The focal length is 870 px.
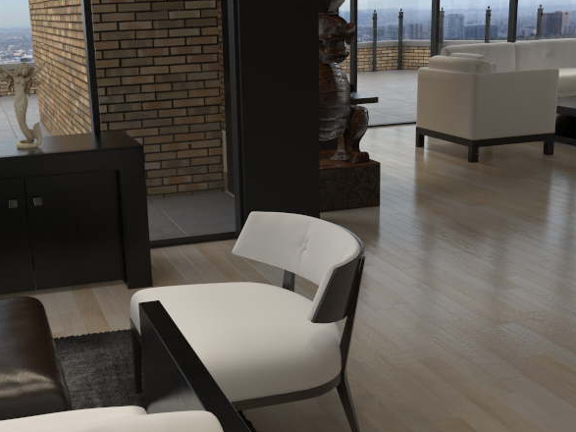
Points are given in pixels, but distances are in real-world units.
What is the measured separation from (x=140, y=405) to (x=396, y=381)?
0.97 metres

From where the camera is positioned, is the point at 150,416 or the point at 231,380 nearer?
the point at 150,416

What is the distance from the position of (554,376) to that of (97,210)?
2313 mm

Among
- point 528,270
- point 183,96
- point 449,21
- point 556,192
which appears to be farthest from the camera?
point 449,21

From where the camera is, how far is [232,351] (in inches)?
97.5

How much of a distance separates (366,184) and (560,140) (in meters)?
3.19

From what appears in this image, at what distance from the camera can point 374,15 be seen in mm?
9716

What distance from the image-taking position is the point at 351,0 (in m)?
9.59

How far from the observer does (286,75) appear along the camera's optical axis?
5204mm

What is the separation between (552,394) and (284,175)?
2518mm

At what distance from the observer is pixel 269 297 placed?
9.54 feet

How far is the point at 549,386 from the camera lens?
325cm

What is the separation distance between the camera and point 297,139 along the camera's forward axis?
209 inches

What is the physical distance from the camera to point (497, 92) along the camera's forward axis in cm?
758

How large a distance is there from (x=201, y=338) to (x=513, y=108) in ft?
18.7

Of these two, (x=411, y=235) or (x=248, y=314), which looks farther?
(x=411, y=235)

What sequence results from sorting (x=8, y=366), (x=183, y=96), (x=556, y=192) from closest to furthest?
(x=8, y=366)
(x=183, y=96)
(x=556, y=192)

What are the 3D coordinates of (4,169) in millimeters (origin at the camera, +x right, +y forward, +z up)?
(-1359, 4074, 226)

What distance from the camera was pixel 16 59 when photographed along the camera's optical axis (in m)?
4.74

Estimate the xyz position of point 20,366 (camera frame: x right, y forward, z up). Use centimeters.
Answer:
(-74, 231, -41)

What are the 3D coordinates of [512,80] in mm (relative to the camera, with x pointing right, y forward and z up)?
(1884, 7606, 1139)

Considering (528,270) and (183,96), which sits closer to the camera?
(528,270)

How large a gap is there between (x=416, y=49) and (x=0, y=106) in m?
6.17
